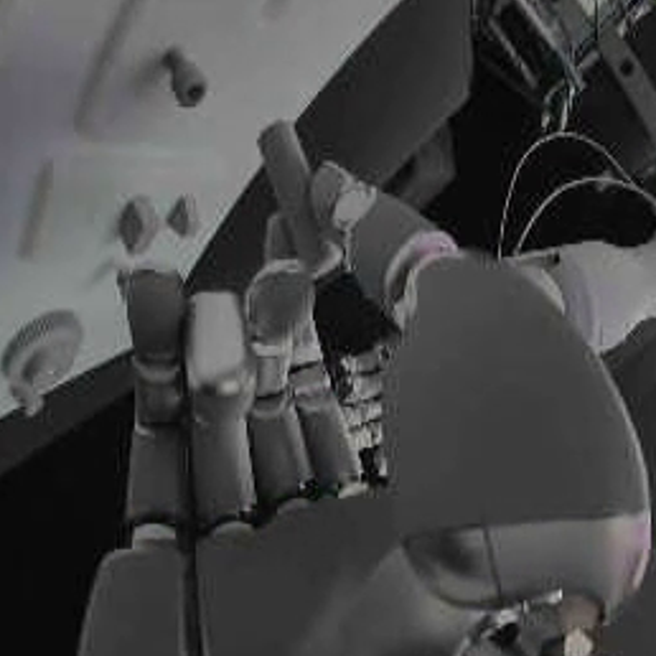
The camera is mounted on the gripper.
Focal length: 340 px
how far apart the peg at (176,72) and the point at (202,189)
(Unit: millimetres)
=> 117
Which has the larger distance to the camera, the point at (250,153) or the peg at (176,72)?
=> point at (250,153)
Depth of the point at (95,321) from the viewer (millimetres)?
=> 243
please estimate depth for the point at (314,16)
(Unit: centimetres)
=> 15.7
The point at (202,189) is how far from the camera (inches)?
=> 9.0
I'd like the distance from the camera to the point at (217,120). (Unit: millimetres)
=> 178
